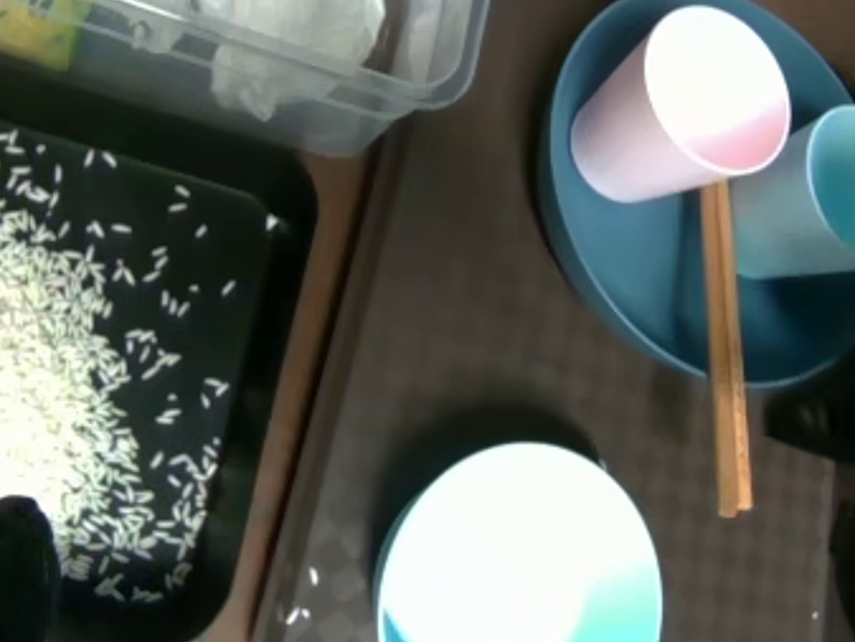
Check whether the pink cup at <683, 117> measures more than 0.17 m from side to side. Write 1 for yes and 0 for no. 0
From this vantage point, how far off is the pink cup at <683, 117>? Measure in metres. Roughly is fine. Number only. 0.36
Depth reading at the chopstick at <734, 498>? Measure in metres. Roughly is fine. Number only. 0.33
